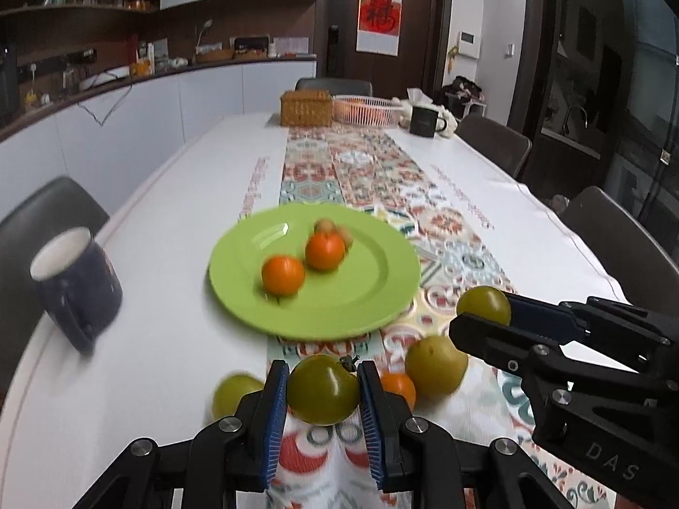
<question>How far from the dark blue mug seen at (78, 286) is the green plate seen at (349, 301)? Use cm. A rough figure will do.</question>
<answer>25 cm</answer>
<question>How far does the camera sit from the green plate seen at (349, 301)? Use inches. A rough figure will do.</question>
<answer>11 in</answer>
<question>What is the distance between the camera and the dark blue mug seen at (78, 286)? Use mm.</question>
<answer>200 mm</answer>
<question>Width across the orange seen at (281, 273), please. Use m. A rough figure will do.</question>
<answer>0.04 m</answer>
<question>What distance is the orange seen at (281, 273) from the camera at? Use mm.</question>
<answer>257 mm</answer>
